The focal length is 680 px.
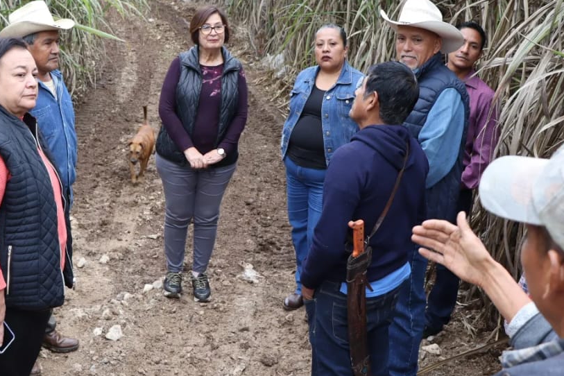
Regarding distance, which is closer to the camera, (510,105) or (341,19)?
(510,105)

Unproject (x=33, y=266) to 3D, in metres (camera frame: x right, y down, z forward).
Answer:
(-0.91, 0.29, 2.45)

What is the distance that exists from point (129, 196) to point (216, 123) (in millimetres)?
2017

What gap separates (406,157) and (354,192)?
26cm

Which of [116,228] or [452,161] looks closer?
[452,161]

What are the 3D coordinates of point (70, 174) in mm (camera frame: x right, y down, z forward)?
(-1059, -67, 3354)

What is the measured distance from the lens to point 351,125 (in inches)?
143

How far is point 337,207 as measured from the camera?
2.45 meters

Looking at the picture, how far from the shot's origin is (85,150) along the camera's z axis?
21.0ft

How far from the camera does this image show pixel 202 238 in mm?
4223

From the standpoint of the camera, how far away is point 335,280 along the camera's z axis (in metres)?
2.61

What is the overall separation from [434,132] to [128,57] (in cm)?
670

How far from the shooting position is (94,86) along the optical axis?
768 centimetres

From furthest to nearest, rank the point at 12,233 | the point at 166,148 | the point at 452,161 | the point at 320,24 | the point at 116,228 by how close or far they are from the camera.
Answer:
the point at 320,24
the point at 116,228
the point at 166,148
the point at 452,161
the point at 12,233

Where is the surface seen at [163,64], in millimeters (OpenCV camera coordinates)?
(-1570, -1638, 8885)

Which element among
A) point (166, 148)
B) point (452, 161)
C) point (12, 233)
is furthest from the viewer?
point (166, 148)

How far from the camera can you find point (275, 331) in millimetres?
4053

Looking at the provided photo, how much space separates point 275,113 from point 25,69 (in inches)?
193

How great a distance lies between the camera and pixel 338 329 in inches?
104

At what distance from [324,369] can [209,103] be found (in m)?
1.81

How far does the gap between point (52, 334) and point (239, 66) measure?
1.87 metres

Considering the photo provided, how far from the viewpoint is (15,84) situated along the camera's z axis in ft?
8.21

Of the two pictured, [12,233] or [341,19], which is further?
[341,19]
